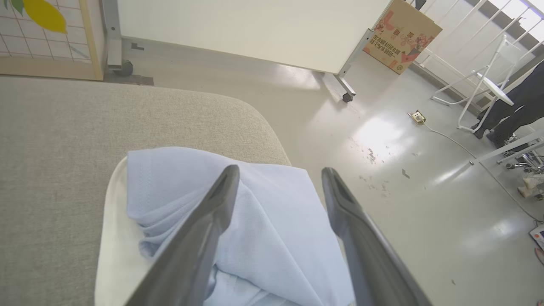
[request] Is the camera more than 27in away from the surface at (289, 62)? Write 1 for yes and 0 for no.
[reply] 1
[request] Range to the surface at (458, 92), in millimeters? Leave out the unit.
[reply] 2260
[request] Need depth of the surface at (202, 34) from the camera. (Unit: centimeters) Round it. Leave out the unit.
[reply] 84
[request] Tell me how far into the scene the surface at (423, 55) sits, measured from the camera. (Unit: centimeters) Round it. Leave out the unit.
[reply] 230
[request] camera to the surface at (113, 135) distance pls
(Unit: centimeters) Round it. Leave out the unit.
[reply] 22
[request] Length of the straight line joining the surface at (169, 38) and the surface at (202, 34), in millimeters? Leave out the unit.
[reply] 127
